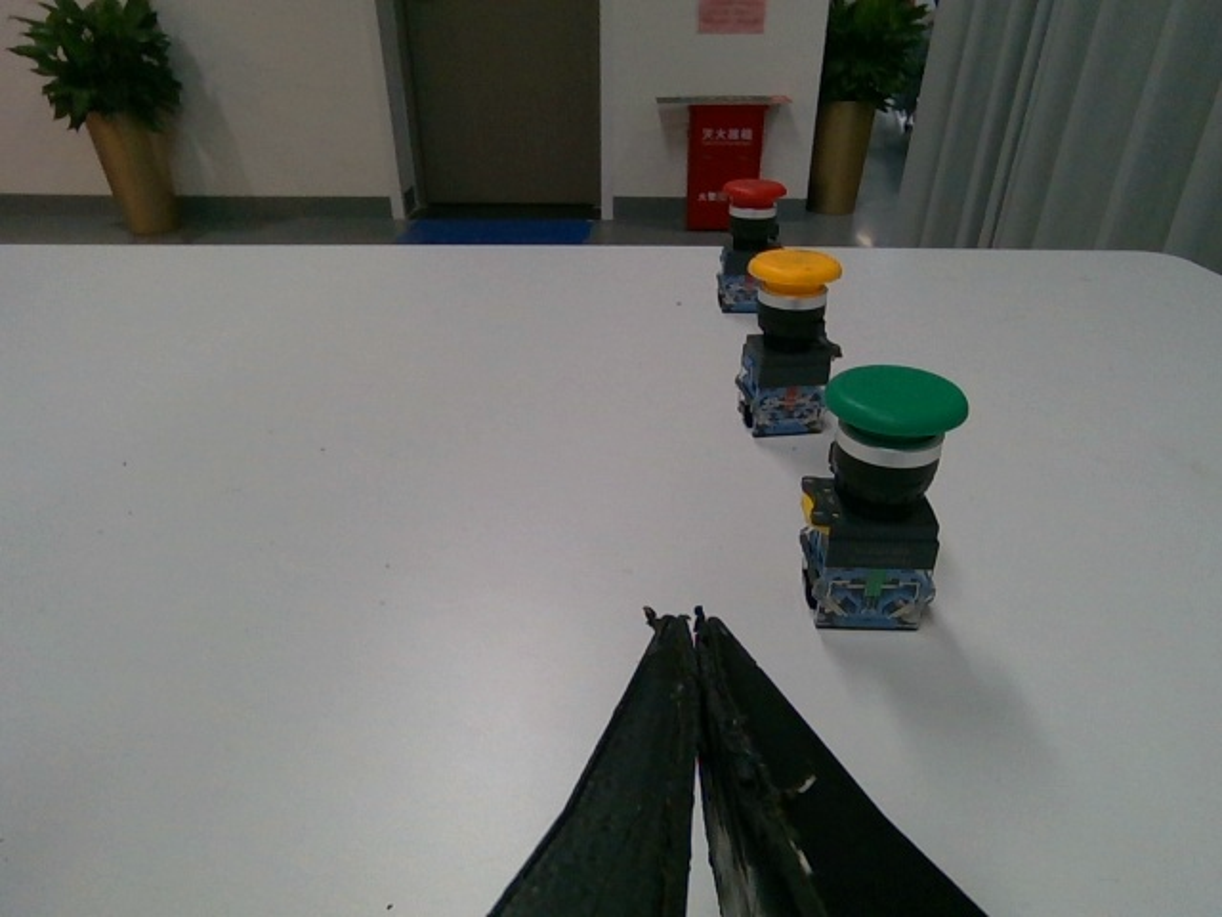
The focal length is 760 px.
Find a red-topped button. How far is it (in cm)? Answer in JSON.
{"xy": [749, 191], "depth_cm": 45.9}
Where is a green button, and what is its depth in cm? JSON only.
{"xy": [902, 402], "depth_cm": 20.7}
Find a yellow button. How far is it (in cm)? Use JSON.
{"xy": [791, 272], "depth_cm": 31.2}
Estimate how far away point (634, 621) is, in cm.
25.1
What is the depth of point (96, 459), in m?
0.34
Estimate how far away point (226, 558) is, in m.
0.28
